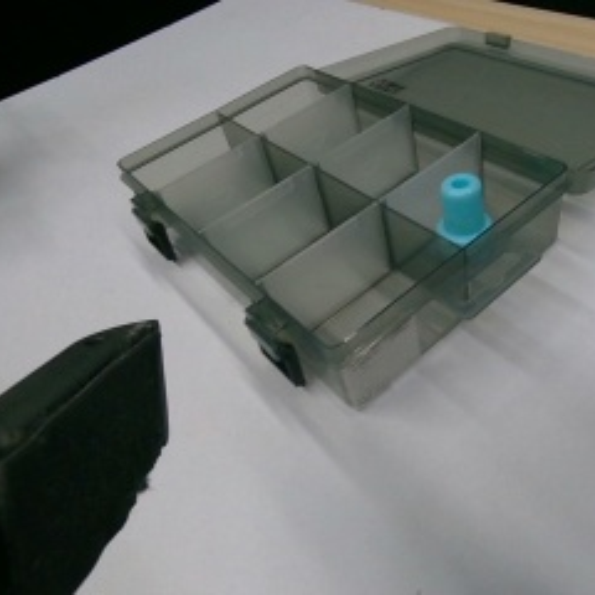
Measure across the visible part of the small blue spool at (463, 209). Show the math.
True size ≈ 1.8 cm
Edge pixels: (442, 209), (484, 209)
Apparent size = 484 - 442 = 42 px
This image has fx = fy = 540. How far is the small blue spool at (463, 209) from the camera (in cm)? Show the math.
Depth = focal length × true size / apparent size = 540 × 1.8 / 42 = 23.1 cm
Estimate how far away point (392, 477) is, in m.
0.19
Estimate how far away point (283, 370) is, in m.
0.22
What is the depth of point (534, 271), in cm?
24.3
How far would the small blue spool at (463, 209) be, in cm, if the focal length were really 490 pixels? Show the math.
Depth = focal length × true size / apparent size = 490 × 1.8 / 42 = 21.0 cm
